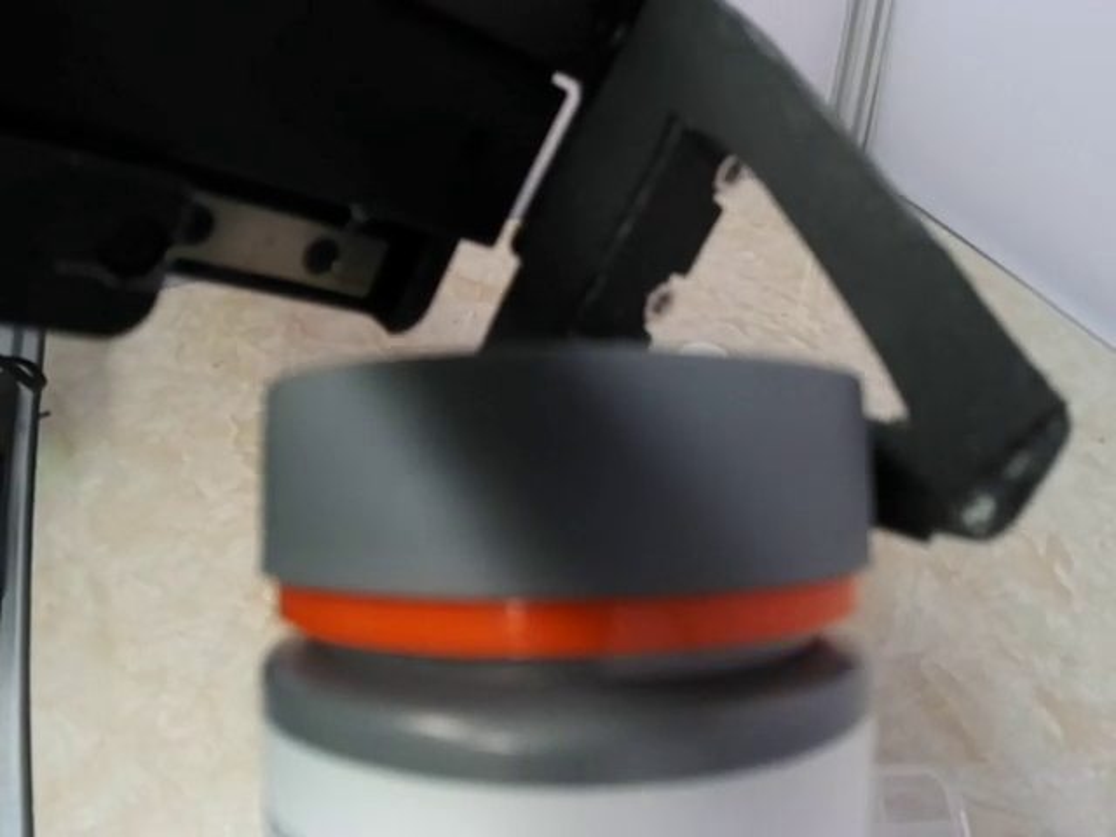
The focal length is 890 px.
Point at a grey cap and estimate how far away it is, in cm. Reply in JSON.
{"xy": [571, 471], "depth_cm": 5.0}
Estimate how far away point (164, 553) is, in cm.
42.6
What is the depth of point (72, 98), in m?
0.08
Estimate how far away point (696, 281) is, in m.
0.63
